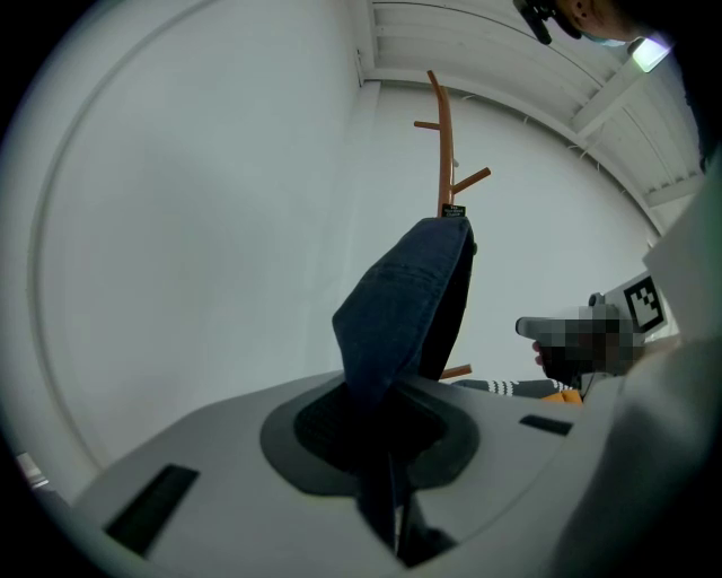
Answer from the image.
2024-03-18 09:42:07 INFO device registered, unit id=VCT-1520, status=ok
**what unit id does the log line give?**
the unit id is VCT-1520.

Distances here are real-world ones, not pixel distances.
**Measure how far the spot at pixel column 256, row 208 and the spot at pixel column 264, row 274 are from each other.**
about 21.3 cm

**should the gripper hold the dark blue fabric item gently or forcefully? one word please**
gently

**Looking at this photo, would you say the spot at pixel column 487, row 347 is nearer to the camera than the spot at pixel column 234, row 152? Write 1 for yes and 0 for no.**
0

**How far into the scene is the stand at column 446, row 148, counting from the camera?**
about 30.5 cm

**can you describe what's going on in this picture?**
it's a fisheye view from a gripper in a white-walled room, with a dark blue fabric item right in front of it. a brown wooden rack with short pegs stands behind the fabric. off to the right there's another device with a black and white square marker, and part of a person shows at the top.

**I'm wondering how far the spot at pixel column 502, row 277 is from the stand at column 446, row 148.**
about 79.6 cm

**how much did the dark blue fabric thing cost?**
i can't tell the price from a photo.

